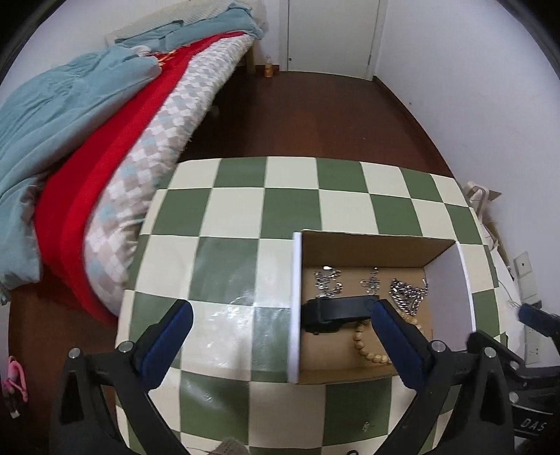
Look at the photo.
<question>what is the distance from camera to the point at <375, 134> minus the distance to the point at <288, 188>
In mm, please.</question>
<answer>About 804 mm</answer>
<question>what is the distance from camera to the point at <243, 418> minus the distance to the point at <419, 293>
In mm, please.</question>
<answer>About -60 mm</answer>
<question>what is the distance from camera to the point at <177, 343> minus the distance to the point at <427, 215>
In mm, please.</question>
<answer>About -188 mm</answer>
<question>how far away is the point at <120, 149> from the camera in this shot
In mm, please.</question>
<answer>About 292 mm</answer>
